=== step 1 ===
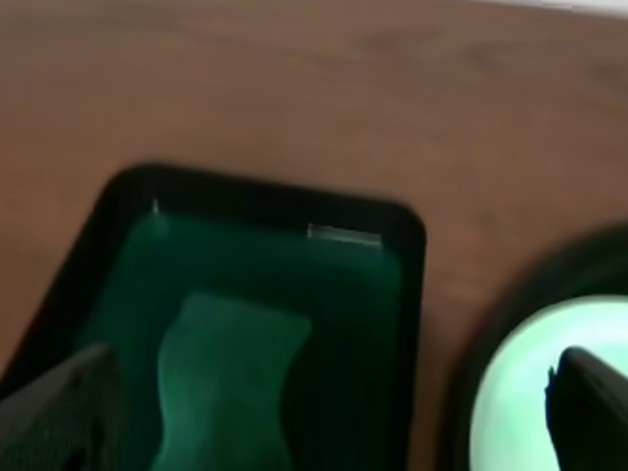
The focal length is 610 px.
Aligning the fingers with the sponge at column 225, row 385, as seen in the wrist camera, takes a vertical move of 15.4 cm down.
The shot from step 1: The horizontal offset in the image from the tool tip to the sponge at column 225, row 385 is 5.5 cm left.
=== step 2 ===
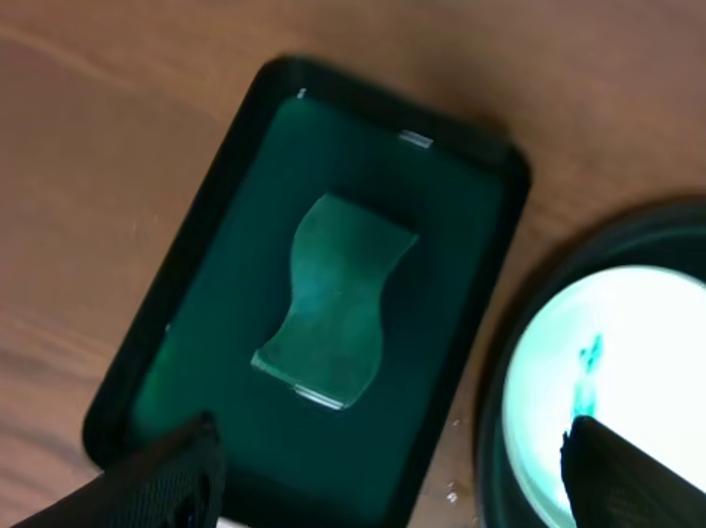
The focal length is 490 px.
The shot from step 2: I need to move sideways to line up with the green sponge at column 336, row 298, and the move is 3.7 cm left.
